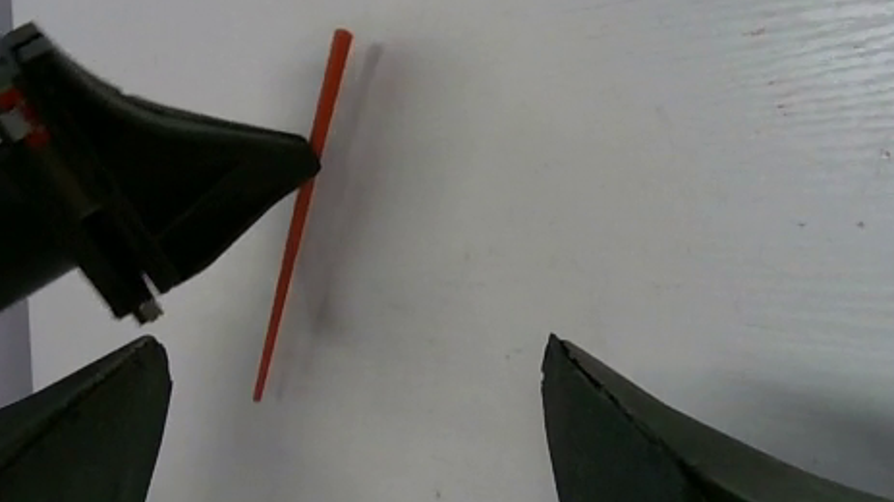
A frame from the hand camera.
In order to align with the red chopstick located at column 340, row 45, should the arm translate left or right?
left
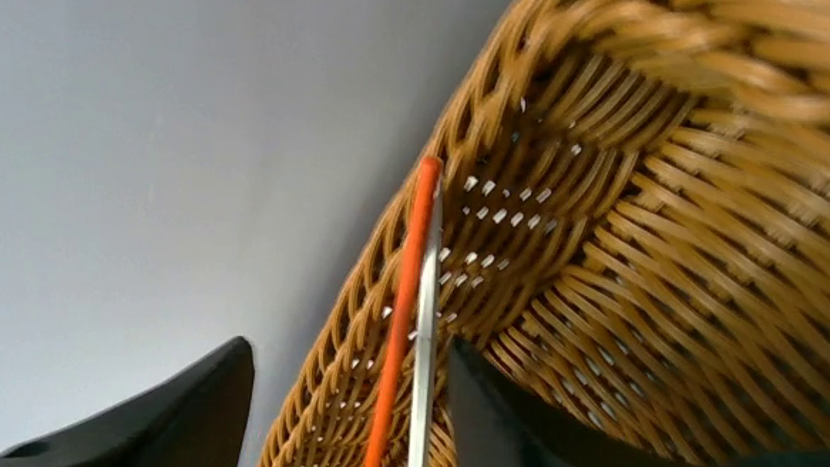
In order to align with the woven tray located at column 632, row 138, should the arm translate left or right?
right
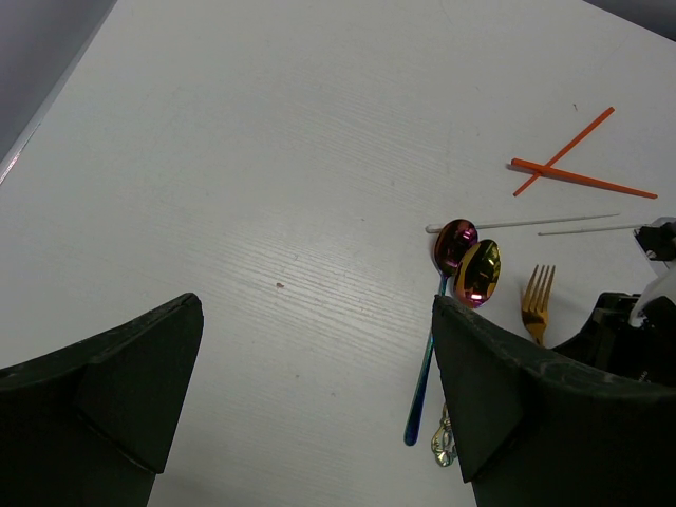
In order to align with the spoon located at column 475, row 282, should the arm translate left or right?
right
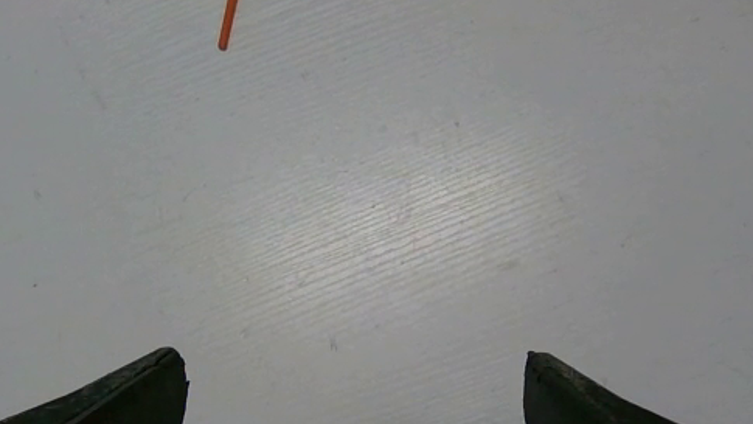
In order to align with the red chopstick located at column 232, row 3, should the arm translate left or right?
left
